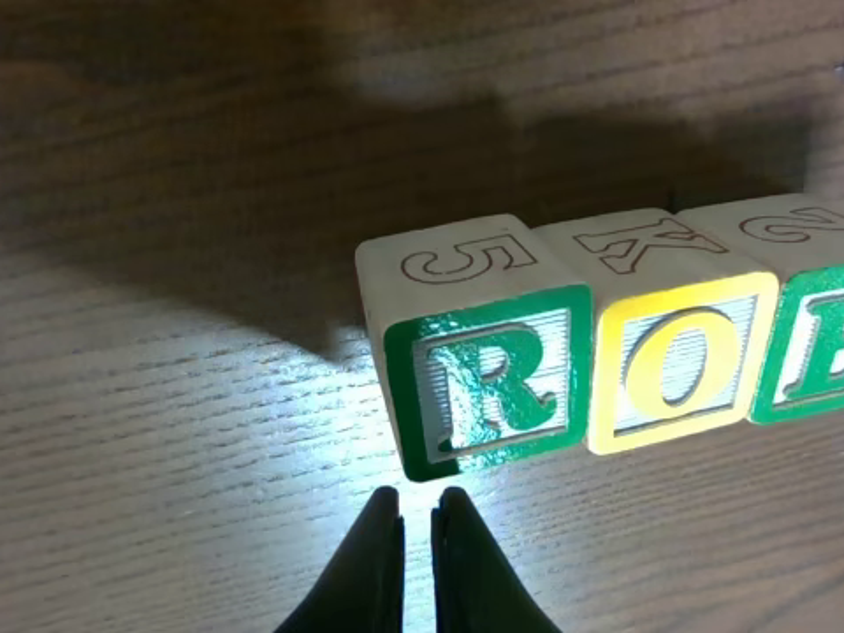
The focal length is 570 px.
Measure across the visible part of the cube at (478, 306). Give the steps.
True span ≈ 4.0 cm
Edge pixels: (461, 221), (509, 459)
Span in pixels = √((509 − 461)² + (459 − 221)²) = 243 px
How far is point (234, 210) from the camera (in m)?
0.093
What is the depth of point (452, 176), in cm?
9.8
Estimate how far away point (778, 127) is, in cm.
10.7
